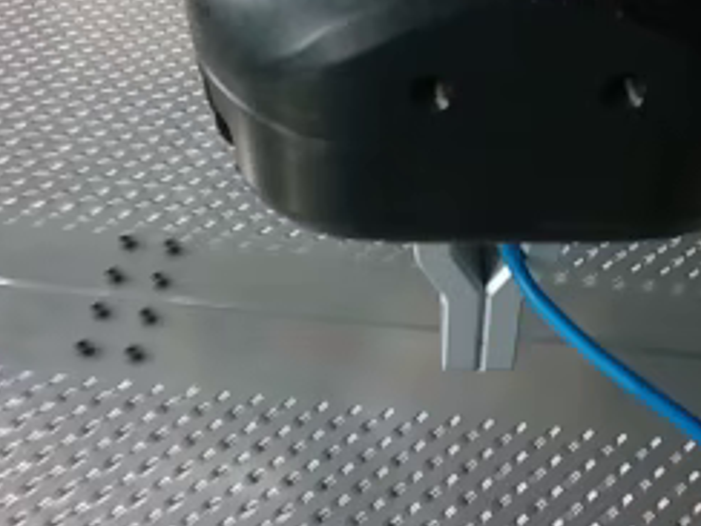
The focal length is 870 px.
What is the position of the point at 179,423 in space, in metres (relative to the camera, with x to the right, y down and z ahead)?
(-0.100, 0.095, 0.519)

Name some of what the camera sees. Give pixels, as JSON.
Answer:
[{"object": "cable", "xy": [696, 426]}]

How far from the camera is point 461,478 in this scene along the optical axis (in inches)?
19.30

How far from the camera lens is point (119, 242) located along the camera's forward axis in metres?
0.61

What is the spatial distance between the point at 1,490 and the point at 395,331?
24.3cm

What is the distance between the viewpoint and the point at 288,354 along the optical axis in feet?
1.80

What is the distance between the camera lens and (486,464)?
0.50 metres

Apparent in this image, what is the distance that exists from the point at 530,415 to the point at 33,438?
290 millimetres

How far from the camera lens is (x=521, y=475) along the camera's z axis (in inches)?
19.32

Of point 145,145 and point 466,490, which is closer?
point 466,490

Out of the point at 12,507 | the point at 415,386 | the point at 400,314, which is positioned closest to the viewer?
the point at 12,507

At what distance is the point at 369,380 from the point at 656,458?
17.7 centimetres

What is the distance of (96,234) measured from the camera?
61.6 centimetres

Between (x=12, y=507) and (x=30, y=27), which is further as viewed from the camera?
(x=30, y=27)

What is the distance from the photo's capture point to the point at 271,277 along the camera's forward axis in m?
0.59

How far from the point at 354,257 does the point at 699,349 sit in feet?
0.78

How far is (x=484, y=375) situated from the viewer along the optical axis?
53.7 centimetres

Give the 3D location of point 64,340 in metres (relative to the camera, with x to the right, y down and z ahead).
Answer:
(-0.177, 0.049, 0.556)
